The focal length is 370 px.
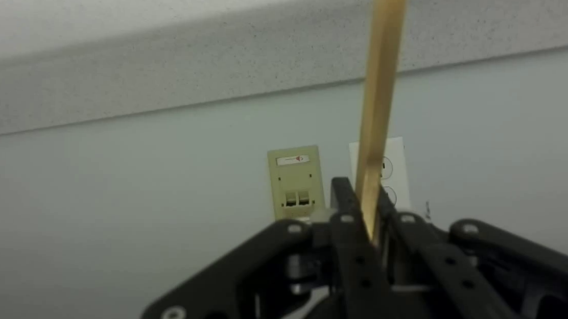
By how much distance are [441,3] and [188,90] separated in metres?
0.33

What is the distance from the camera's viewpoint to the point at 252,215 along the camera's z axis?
1.623ft

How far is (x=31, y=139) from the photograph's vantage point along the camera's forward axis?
0.56m

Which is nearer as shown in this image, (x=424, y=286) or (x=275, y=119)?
(x=424, y=286)

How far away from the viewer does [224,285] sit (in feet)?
0.31

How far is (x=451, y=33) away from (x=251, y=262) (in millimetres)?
428

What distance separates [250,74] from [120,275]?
338 millimetres

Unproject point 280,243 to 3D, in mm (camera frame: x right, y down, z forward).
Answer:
(-1, 25, 113)

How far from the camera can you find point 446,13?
435 millimetres

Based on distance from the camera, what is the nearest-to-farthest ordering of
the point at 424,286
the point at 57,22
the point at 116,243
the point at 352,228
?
1. the point at 424,286
2. the point at 352,228
3. the point at 57,22
4. the point at 116,243

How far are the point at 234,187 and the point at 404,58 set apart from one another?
0.27 m

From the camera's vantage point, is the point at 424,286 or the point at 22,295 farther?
the point at 22,295

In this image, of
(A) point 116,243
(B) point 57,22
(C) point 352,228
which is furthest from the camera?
(A) point 116,243

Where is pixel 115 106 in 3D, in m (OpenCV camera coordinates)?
(-0.235, -0.074, 0.521)

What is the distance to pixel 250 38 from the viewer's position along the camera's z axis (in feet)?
1.58

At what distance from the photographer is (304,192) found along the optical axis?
1.573 ft

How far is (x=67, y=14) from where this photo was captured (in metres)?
0.41

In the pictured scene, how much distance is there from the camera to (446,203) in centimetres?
44.8

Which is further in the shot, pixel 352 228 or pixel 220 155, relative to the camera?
pixel 220 155

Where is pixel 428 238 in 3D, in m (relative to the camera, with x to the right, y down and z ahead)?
(0.044, 0.024, 0.115)

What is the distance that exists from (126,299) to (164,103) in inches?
11.18

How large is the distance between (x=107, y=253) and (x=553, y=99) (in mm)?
608

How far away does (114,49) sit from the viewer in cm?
51.4
